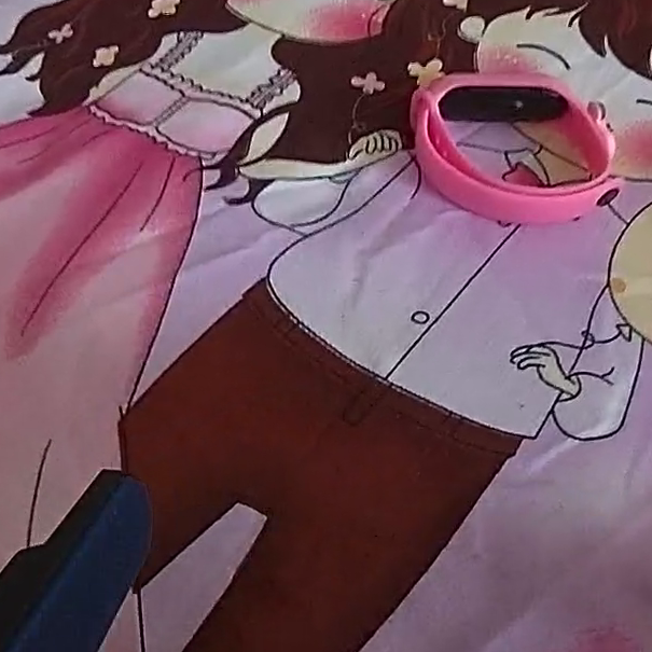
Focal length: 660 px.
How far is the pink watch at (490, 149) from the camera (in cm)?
20.2
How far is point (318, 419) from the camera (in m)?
0.157
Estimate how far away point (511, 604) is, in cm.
13.8
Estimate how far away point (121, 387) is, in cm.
15.6
